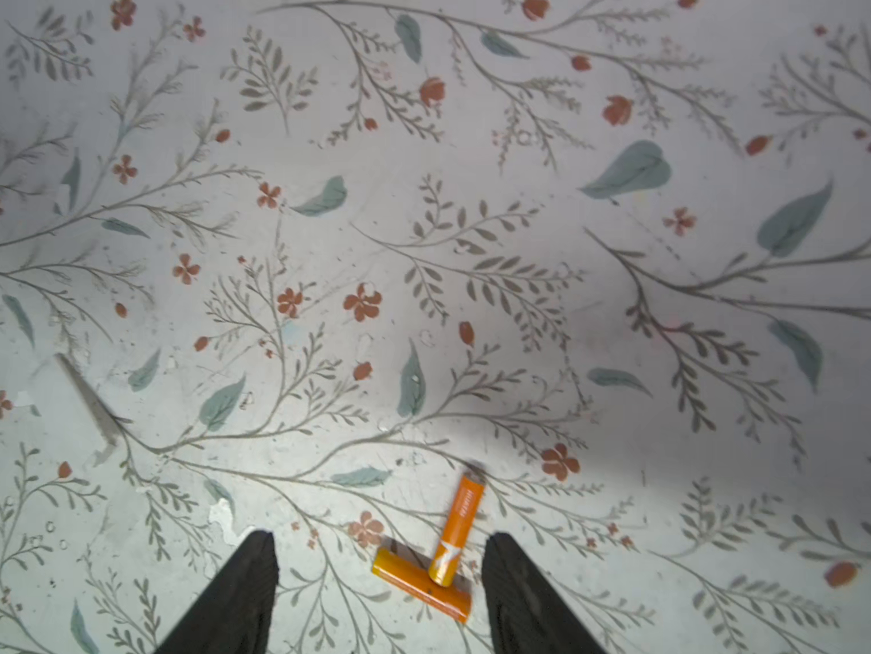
Question: In the wrist-mounted camera's frame, is an up or a down shift needed to point at the batteries located at 448,560?
Answer: Down.

Question: How far do I shift left or right to line up with the batteries located at 448,560?
Answer: 30 mm right.

